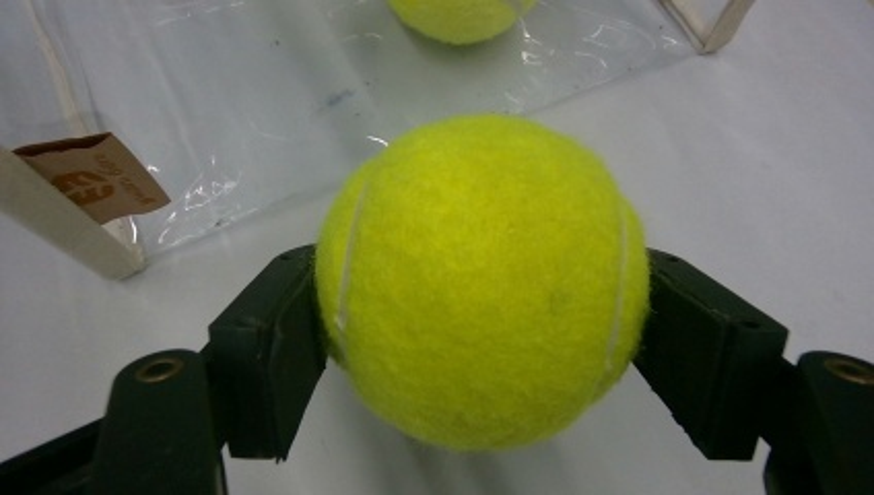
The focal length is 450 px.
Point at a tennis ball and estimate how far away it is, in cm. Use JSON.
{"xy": [483, 277], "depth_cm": 6.5}
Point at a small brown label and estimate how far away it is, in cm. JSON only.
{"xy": [89, 166], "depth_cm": 9.9}
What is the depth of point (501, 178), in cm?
6.9
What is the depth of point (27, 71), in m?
0.166
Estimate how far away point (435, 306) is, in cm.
6.7
